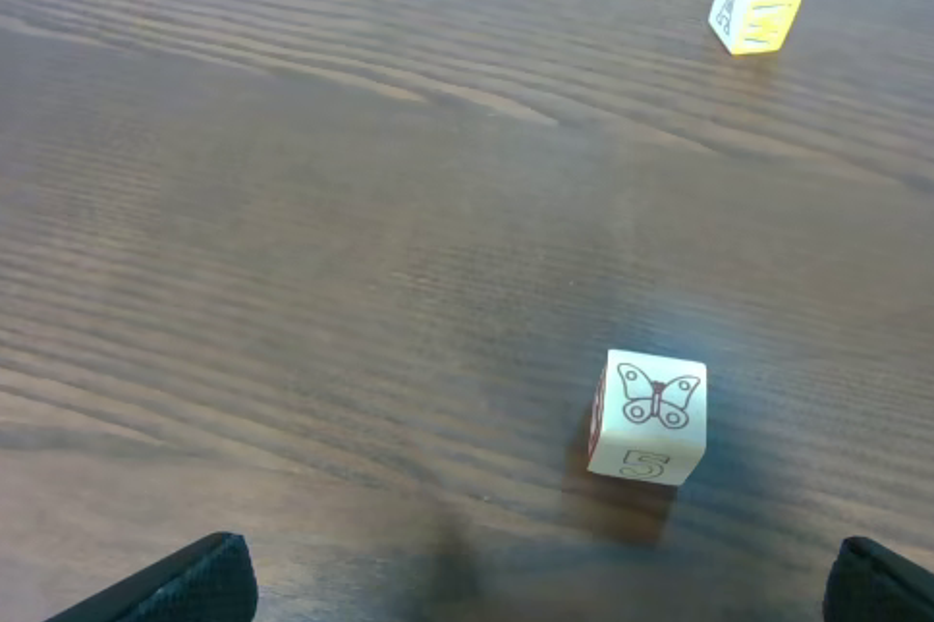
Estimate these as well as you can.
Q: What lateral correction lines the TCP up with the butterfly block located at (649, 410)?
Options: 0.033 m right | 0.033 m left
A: 0.033 m right
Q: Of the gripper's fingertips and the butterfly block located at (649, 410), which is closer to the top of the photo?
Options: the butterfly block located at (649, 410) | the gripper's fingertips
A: the butterfly block located at (649, 410)
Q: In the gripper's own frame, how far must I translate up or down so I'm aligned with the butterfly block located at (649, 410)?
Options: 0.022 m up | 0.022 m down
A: 0.022 m down
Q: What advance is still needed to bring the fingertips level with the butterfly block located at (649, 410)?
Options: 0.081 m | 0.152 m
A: 0.081 m
